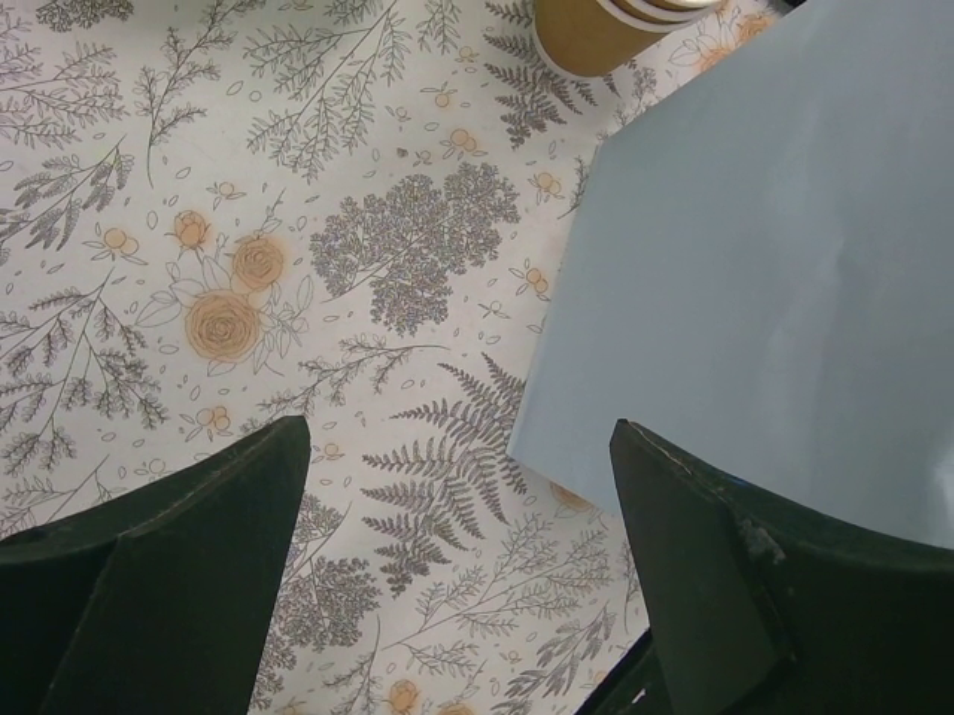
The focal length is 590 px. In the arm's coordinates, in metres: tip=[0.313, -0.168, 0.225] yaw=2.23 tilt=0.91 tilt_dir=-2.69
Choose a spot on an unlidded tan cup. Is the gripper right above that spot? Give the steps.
Unlidded tan cup: pixel (588, 37)
Spot straight below the gripper: (375, 395)
Gap right in the picture ~ 0.106 m
Gap up in the picture ~ 0.195 m
Picture right, in the arm's axes = (cos(yaw), sin(yaw)) = (cos(2.23), sin(2.23)) = (-0.612, 0.790)
Picture up, in the arm's axes = (-sin(yaw), cos(yaw)) = (-0.790, -0.612)
Move = gap right * picture right + gap up * picture up = 0.106 * (-0.612, 0.790) + 0.195 * (-0.790, -0.612) = (-0.219, -0.036) m
Target = tip + move = (0.313, -0.168) + (-0.219, -0.036) = (0.094, -0.204) m
Length of the move = sqrt((-0.219)**2 + (-0.036)**2) = 0.222 m
Lined up (within 0.02 m)? 0.222 >= 0.02, so no
